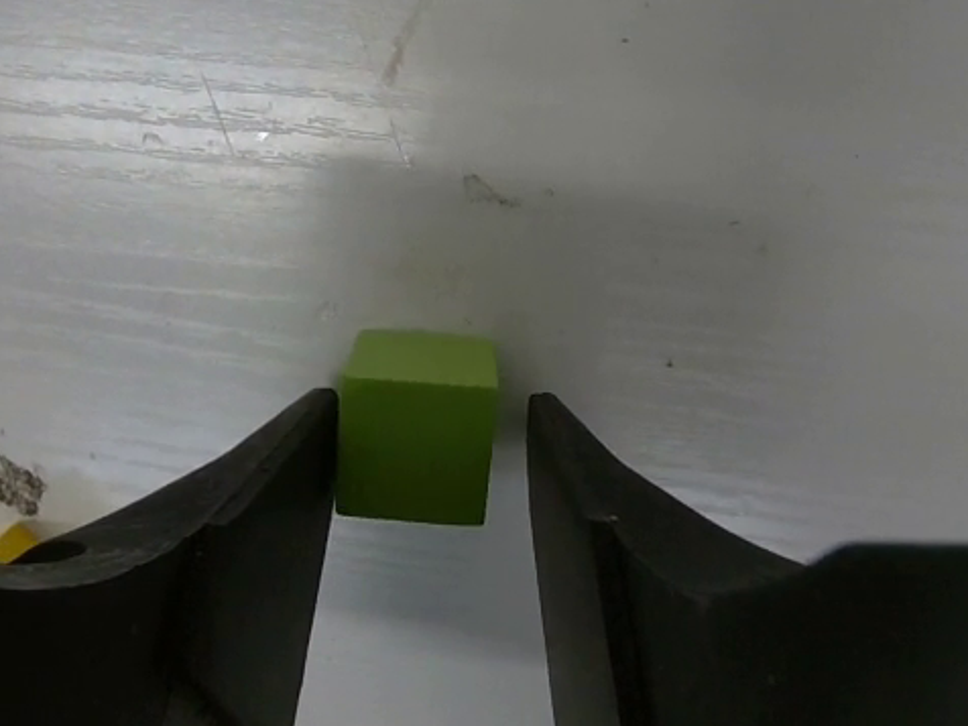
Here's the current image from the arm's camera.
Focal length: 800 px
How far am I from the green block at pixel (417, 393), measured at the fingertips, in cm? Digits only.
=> 2.2
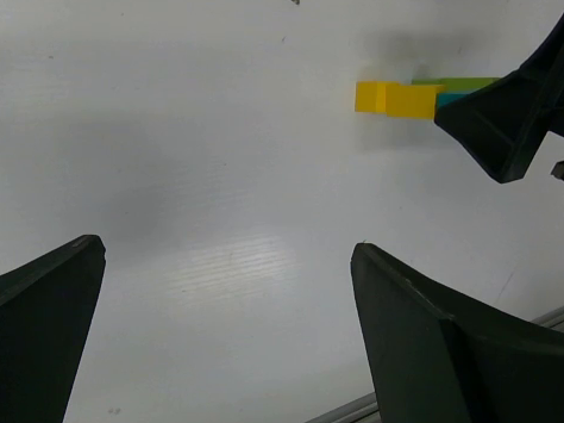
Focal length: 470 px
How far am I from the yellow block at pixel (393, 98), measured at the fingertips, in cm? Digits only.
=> 27.6
